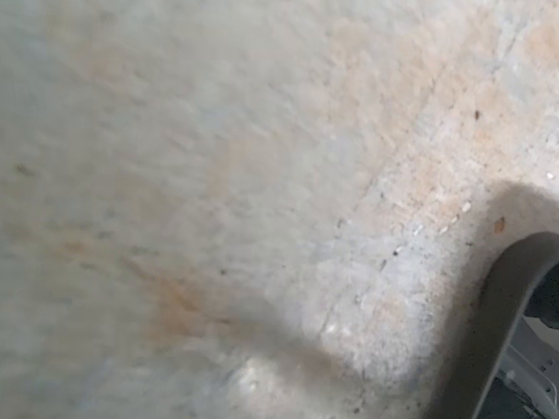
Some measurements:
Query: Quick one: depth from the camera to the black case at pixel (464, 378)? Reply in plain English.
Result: In camera coordinates, the black case at pixel (464, 378) has a depth of 9.7 centimetres.
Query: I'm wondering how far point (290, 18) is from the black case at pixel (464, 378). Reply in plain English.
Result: The segment joining the black case at pixel (464, 378) and point (290, 18) has a length of 7.5 centimetres.
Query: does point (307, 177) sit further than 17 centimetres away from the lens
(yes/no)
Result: no
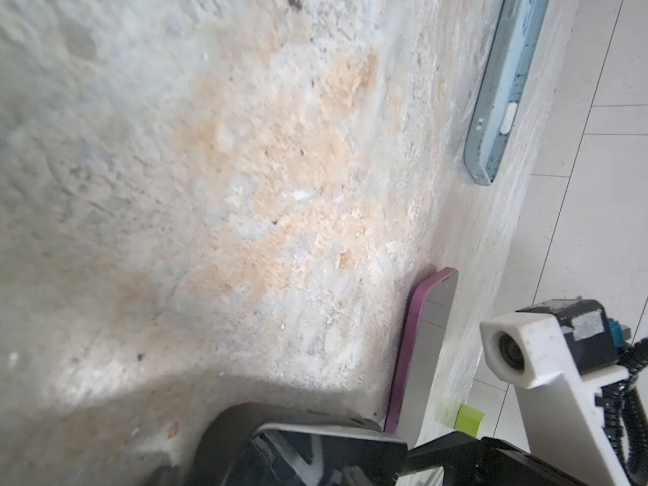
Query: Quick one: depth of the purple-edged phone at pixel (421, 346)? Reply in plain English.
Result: In camera coordinates, the purple-edged phone at pixel (421, 346) has a depth of 24.7 centimetres.
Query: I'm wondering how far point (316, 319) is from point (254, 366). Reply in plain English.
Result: The segment joining point (254, 366) and point (316, 319) has a length of 3.5 centimetres.
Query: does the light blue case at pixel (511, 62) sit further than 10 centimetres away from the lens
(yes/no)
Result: yes
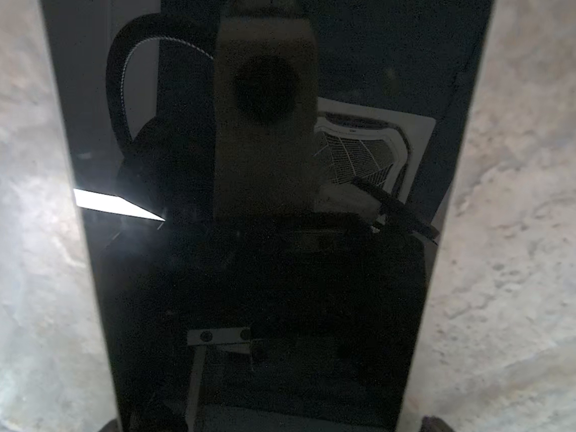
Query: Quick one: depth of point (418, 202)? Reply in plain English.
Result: In camera coordinates, point (418, 202) has a depth of 7.6 centimetres.
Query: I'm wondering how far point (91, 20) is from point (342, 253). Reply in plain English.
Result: The segment joining point (342, 253) and point (91, 20) has a length of 6.5 centimetres.
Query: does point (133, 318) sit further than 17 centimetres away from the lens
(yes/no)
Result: no
